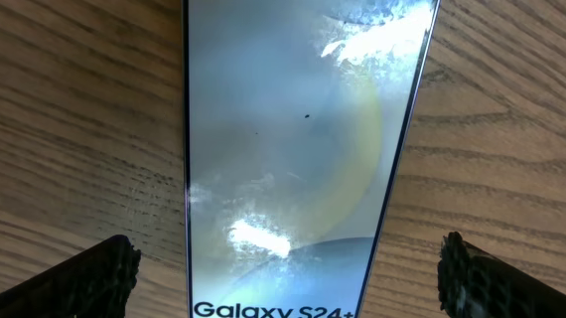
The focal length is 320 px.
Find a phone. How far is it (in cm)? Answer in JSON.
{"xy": [307, 30], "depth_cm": 9.7}
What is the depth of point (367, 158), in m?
0.114
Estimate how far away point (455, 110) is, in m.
0.119
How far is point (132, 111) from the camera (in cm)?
11.2
